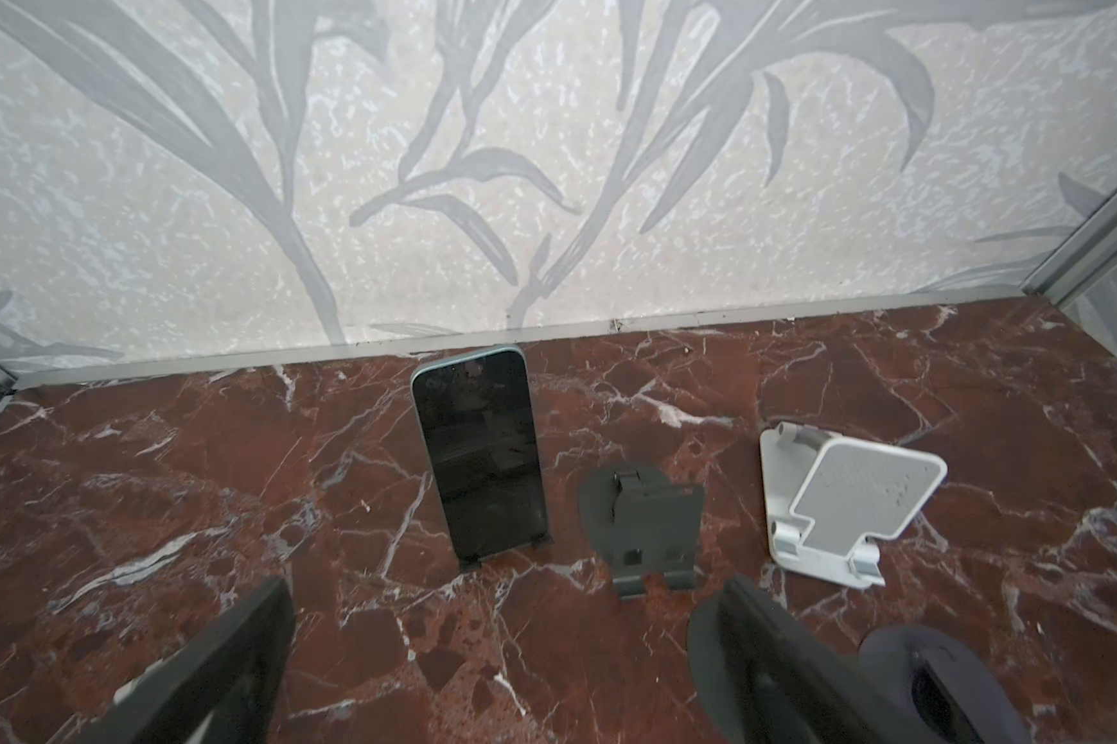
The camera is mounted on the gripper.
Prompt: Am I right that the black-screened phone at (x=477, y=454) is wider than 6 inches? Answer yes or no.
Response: No.

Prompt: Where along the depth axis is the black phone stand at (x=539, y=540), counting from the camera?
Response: It's roughly 31.7 centimeters from the lens.

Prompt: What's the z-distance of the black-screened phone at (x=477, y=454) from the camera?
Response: 27.8 centimeters or so.

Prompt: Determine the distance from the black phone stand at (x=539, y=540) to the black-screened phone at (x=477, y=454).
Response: That's roughly 8.9 centimeters.

